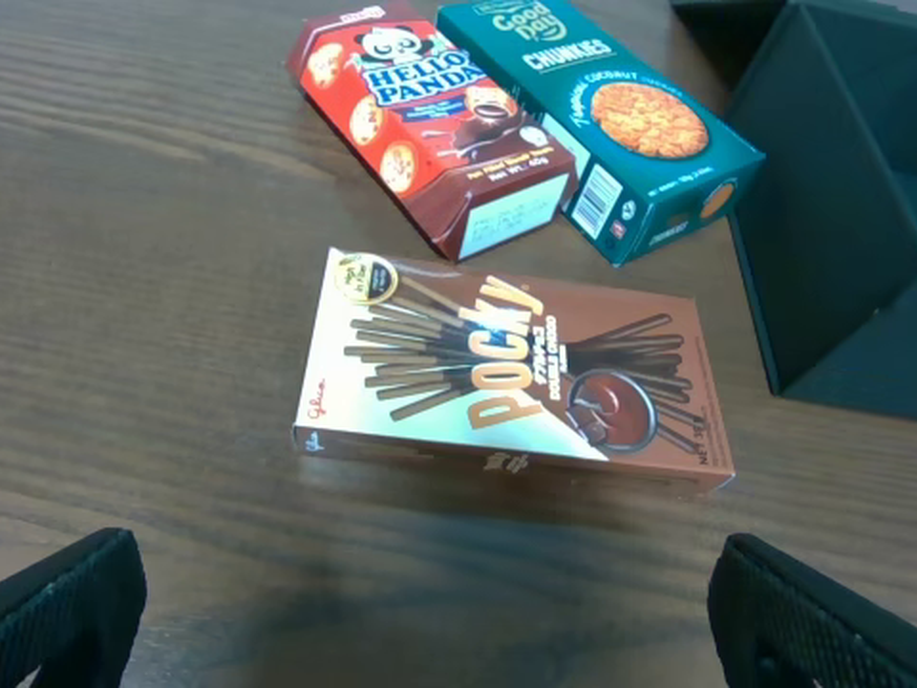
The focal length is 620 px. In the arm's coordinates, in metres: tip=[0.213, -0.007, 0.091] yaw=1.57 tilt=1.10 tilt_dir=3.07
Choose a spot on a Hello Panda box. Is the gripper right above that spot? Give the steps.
Hello Panda box: pixel (463, 159)
Spot straight below the gripper: (368, 671)
Offset right in the image ≈ 0.024 m
Offset up in the image ≈ 0.178 m
Image right, in the arm's axes = (cos(yaw), sin(yaw)) = (cos(1.57), sin(1.57)) = (0.001, 1.000)
Image up, in the arm's axes = (-sin(yaw), cos(yaw)) = (-1.000, 0.001)
Move = offset right × image right + offset up × image up = 0.024 × (0.001, 1.000) + 0.178 × (-1.000, 0.001) = (-0.178, 0.024) m
Goal = tip + move = (0.213, -0.007) + (-0.178, 0.024) = (0.035, 0.017) m
Distance to move = √((-0.178)² + 0.024²) = 0.180 m
Lined up (within 0.02 m)? 0.180 ≥ 0.02, so no
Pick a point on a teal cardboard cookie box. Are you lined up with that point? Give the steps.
Teal cardboard cookie box: pixel (667, 165)
Spot straight below the gripper: (368, 671)
Offset right in the image ≈ 0.113 m
Offset up in the image ≈ 0.192 m
Image right, in the arm's axes = (cos(yaw), sin(yaw)) = (cos(1.57), sin(1.57)) = (0.001, 1.000)
Image up, in the arm's axes = (-sin(yaw), cos(yaw)) = (-1.000, 0.001)
Move = offset right × image right + offset up × image up = 0.113 × (0.001, 1.000) + 0.192 × (-1.000, 0.001) = (-0.192, 0.113) m
Goal = tip + move = (0.213, -0.007) + (-0.192, 0.113) = (0.021, 0.106) m
Distance to move = √((-0.192)² + 0.113²) = 0.223 m
Lined up (within 0.02 m)? 0.223 ≥ 0.02, so no
